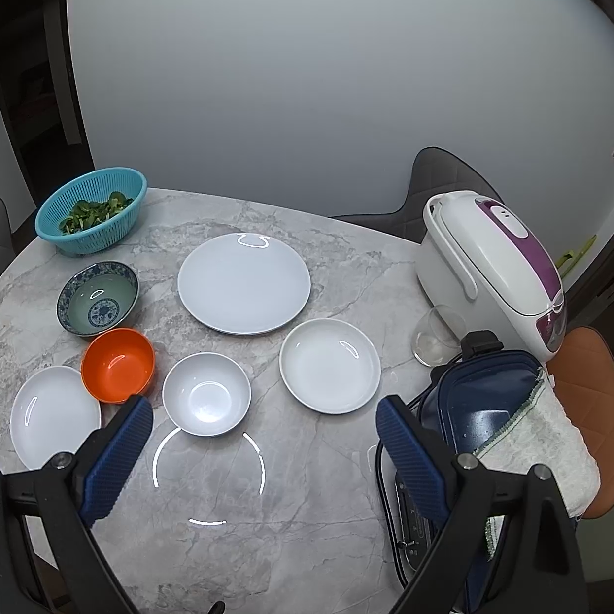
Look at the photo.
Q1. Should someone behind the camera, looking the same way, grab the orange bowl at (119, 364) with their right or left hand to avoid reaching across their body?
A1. Left.

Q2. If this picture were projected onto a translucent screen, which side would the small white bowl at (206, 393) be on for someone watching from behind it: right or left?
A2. Right.

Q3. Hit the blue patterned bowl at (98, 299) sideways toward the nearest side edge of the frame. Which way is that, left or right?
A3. Left.

